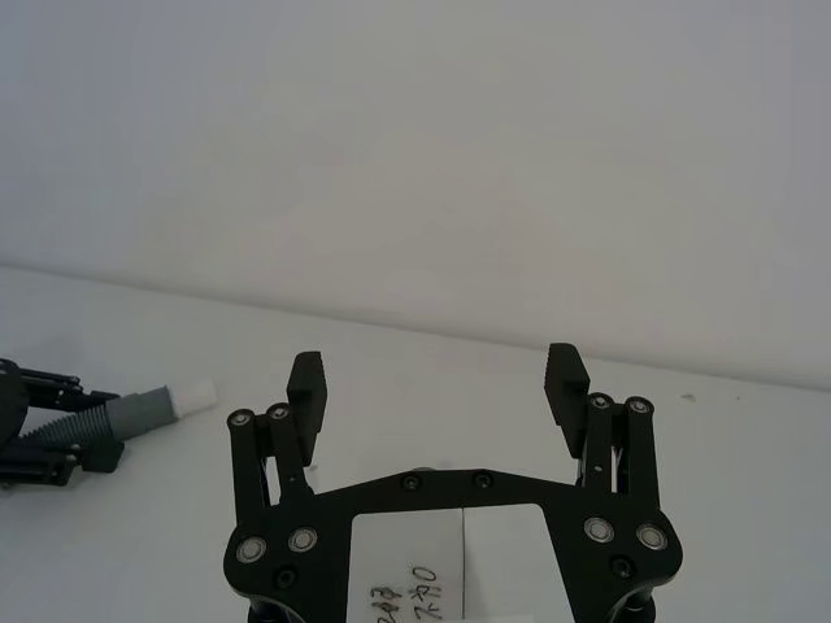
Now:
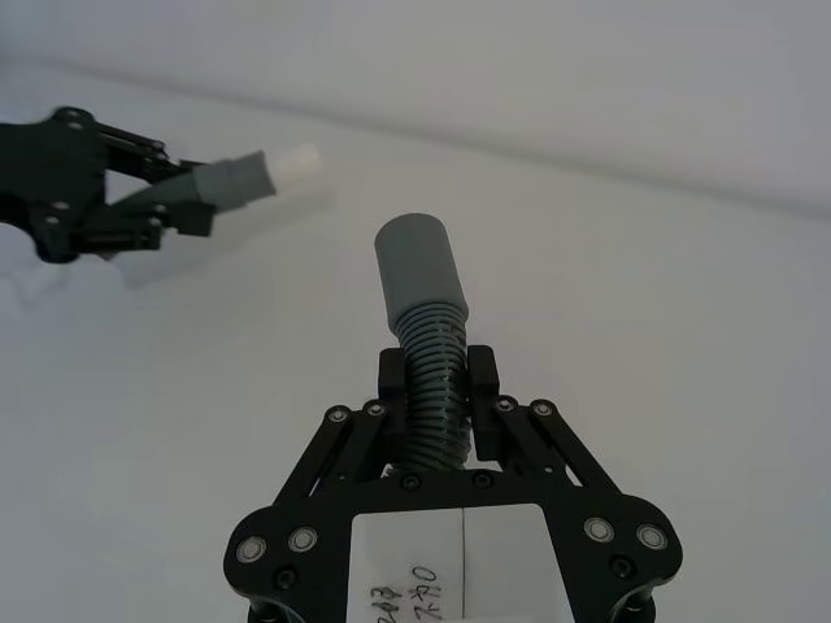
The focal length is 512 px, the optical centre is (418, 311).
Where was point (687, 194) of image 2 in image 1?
[527, 348]
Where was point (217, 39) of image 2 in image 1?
[135, 226]
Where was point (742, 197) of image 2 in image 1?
hidden
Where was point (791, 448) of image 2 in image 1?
hidden
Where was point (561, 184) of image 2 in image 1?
[433, 344]
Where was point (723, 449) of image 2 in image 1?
hidden
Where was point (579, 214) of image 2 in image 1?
[449, 366]
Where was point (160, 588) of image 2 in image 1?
out of view
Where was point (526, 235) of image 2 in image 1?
[409, 384]
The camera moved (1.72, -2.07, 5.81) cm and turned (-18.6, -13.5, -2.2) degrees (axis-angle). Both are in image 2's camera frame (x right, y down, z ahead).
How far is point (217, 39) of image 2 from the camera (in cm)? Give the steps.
Match in image 1: (135, 226)
Lens distortion: small
Corrected for the turn = (135, 226) rotated by (18.6, 13.5, 2.2) degrees = (262, 47)
Shift in x = 262 - 217 = 45 px
Pixels from centre = 262 - 418 = -156 px
Depth = (focal length · move right - pixels from centre · move ahead) / shift = (512 · 1.72 - (-156) · 5.81) / 45 = (880.64 - (-906.36)) / 45 = 1787 / 45 = 39.7 cm
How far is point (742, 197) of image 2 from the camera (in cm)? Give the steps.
Match in image 1: hidden, so can't triangulate
Depth ≈ 30.9 cm
